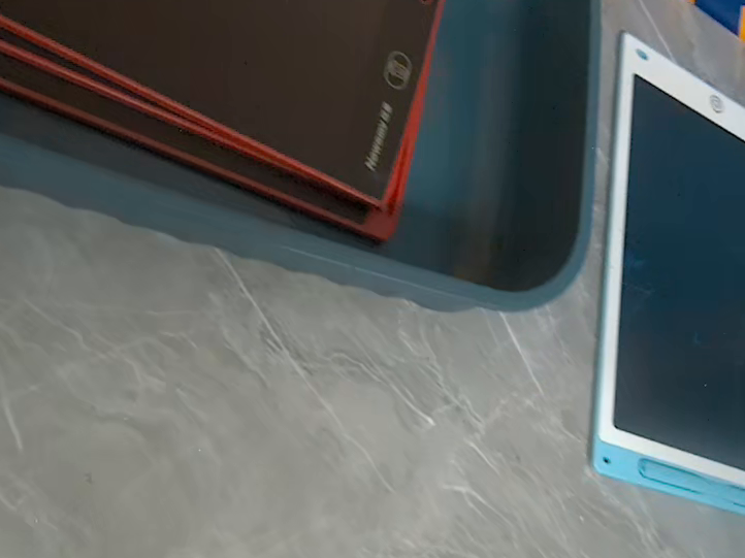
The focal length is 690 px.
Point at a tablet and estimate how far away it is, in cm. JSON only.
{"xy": [704, 353], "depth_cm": 44.1}
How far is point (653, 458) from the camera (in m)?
0.397
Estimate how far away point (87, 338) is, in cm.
26.9
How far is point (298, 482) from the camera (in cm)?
29.6
